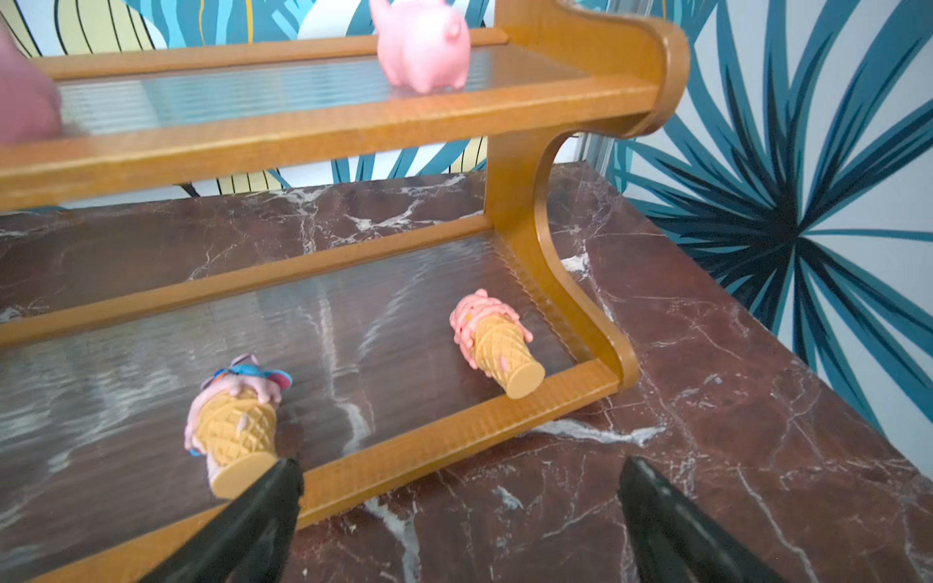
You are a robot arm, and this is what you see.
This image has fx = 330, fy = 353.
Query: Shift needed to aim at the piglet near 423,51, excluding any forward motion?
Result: left 14 mm and up 107 mm
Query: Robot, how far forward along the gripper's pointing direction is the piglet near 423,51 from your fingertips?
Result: 83 mm
